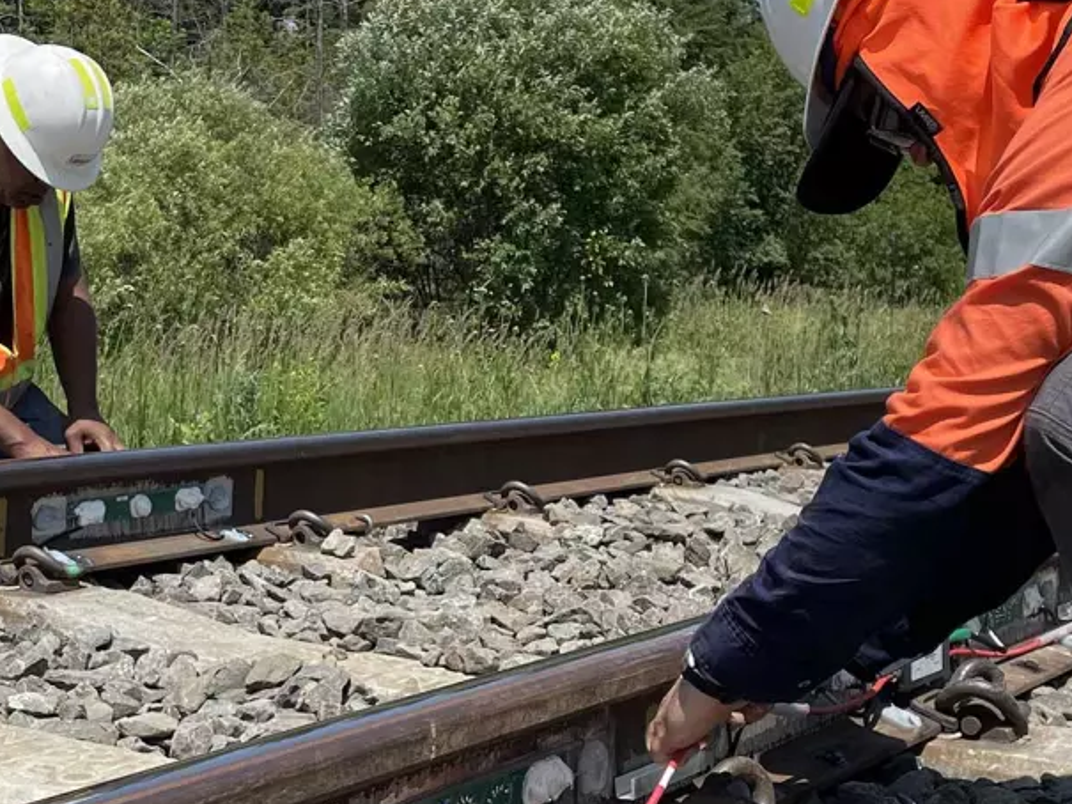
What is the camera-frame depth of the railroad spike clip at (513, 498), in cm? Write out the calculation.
Edge pixels: (487, 498), (545, 500)
True size parallel to the image plane ≈ 22.3 cm
Size in pixels = √((545 − 487)² + (500 − 498)²) = 58 px
Focal length ≈ 1730 px
Depth = focal length × true size / size in pixels = 1730 × 22.3 / 58 = 665.2 cm
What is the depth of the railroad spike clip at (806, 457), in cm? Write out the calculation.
Edge pixels: (781, 452), (825, 458)
True size parallel to the image plane ≈ 21.7 cm
Size in pixels = √((825 − 781)² + (458 − 452)²) = 44 px
Depth = focal length × true size / size in pixels = 1730 × 21.7 / 44 = 853.2 cm
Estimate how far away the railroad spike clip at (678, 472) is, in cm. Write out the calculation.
Edge pixels: (657, 474), (705, 477)
True size parallel to the image plane ≈ 20.8 cm
Size in pixels = √((705 − 657)² + (477 − 474)²) = 48 px
Depth = focal length × true size / size in pixels = 1730 × 20.8 / 48 = 749.7 cm
